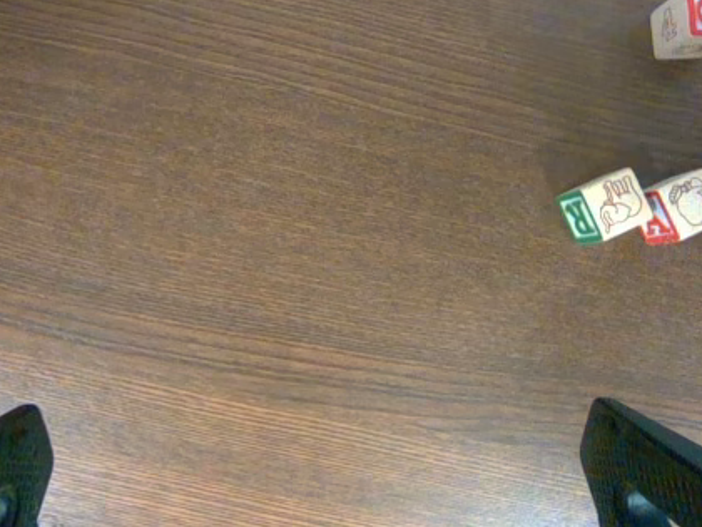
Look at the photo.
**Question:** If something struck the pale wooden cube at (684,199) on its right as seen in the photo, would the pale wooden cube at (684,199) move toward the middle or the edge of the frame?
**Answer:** the middle

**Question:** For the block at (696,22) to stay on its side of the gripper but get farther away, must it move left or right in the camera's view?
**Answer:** right

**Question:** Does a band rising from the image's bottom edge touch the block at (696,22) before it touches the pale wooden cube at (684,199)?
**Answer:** no

